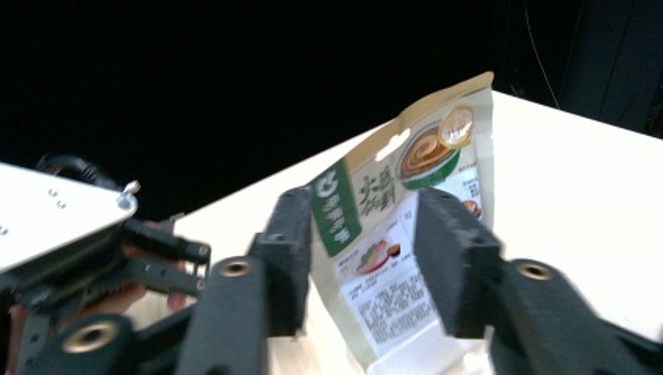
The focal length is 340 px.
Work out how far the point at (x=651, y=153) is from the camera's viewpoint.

In this image, the depth of the point at (x=651, y=153) is roughly 0.348 metres.

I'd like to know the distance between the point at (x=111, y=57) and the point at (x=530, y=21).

In the real scene, the point at (x=111, y=57) and the point at (x=530, y=21) are separated by 1.265 metres, point to point.

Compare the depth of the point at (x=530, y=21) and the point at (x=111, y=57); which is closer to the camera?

Between the point at (x=530, y=21) and the point at (x=111, y=57), the lens is nearest to the point at (x=111, y=57).

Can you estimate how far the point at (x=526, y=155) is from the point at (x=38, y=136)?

Taking depth into account, the point at (x=38, y=136) and the point at (x=526, y=155) are 0.950 metres apart.

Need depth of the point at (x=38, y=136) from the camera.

In this image, the depth of the point at (x=38, y=136) is roughly 0.750 metres.

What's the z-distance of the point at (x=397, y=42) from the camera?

From the lens, the point at (x=397, y=42) is about 1.050 metres away.

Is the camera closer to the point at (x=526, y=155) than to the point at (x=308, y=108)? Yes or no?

Yes.

